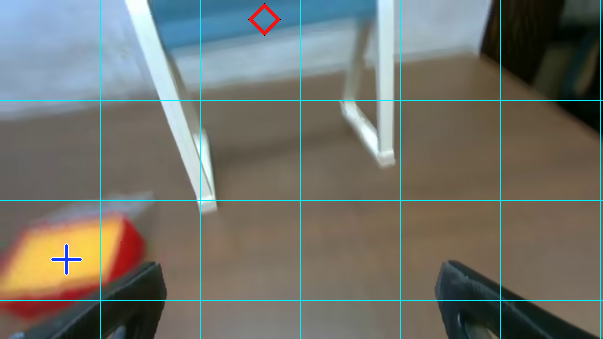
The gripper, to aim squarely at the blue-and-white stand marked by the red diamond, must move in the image up.
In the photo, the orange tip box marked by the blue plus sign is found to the left of the gripper.
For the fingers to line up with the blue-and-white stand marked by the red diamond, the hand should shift 4.7 centimeters to the left.
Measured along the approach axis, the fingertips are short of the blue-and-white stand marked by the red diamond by 32.0 centimeters.
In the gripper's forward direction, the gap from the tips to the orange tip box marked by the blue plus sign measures 16.9 centimeters.
